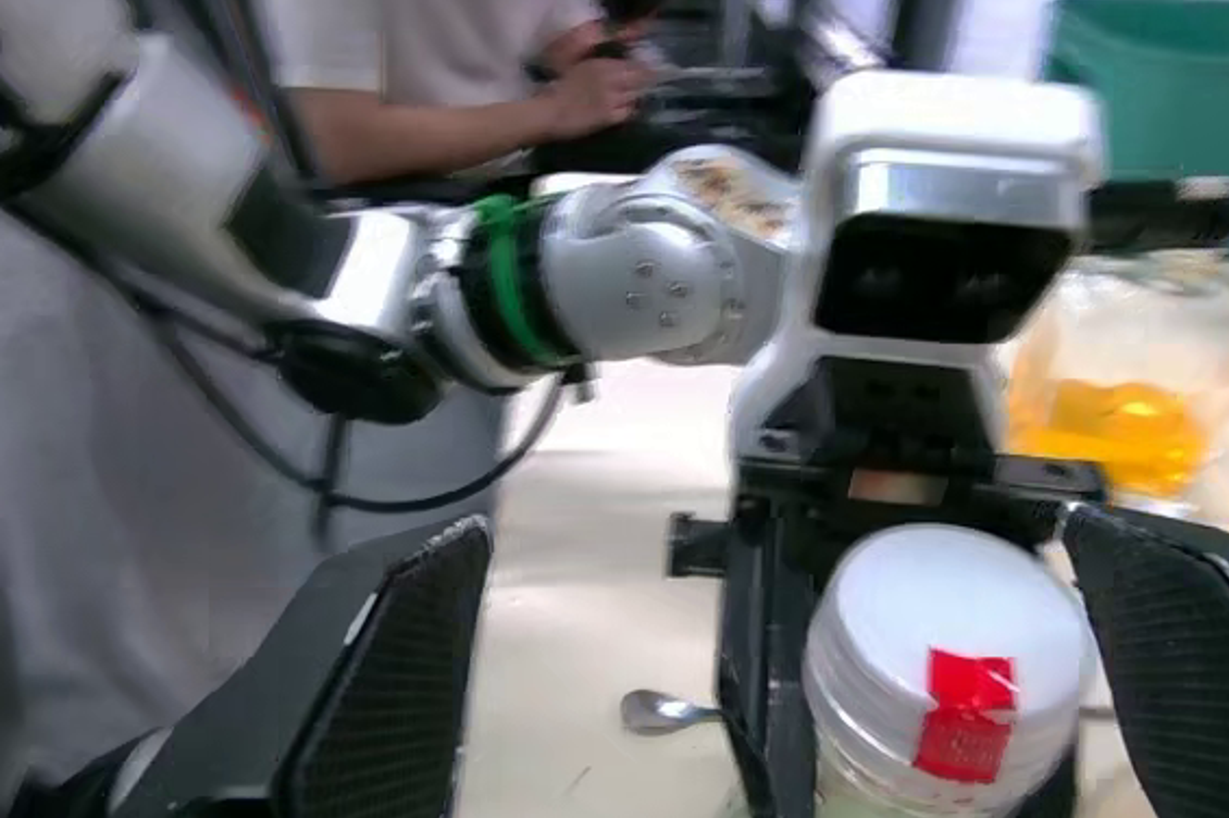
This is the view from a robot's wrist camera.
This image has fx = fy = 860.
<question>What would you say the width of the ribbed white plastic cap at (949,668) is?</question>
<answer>Around 3.3 centimetres across.</answer>
